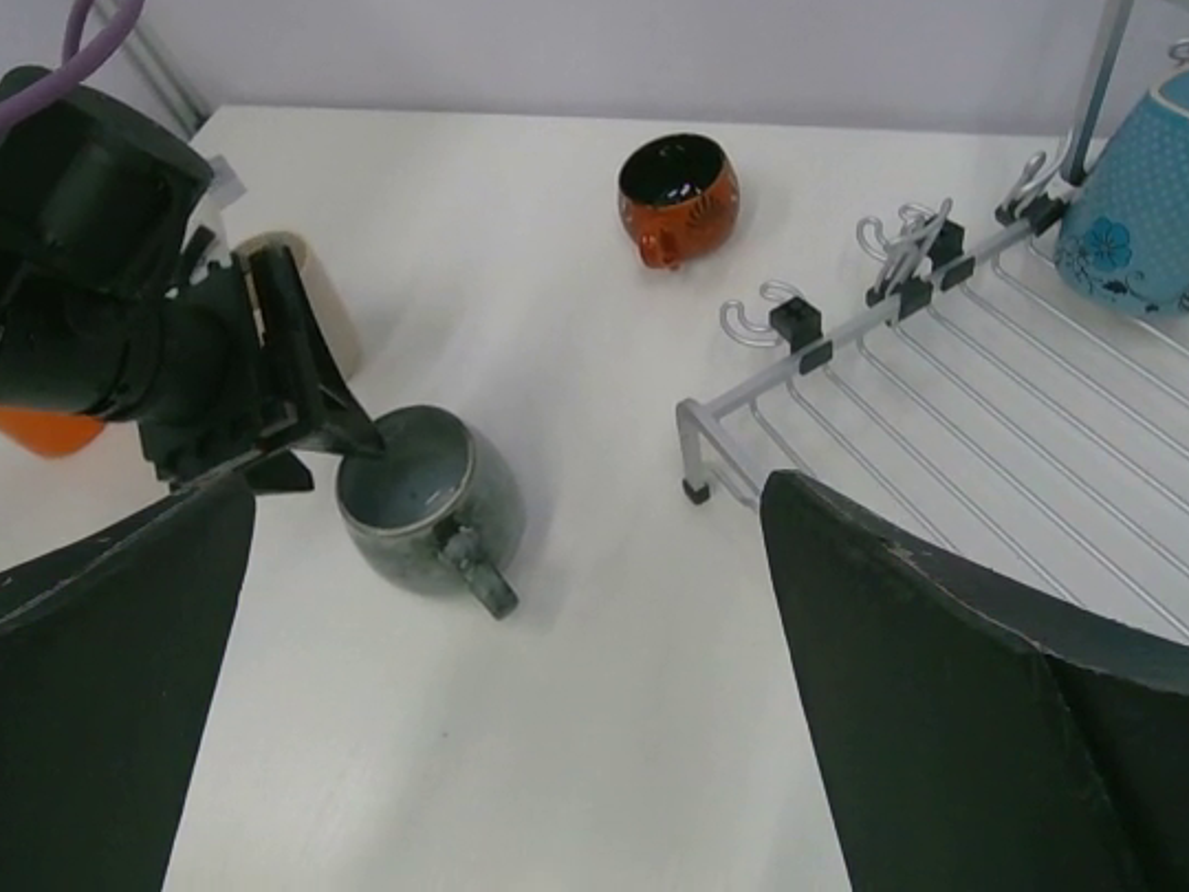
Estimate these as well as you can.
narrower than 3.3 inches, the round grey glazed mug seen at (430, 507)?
Nope.
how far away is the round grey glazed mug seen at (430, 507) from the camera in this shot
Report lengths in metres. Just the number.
0.454
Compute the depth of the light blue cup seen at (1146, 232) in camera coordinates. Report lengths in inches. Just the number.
16.2
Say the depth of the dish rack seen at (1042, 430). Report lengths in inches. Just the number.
18.0
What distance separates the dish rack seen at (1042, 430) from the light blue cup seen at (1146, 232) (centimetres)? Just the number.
11.1
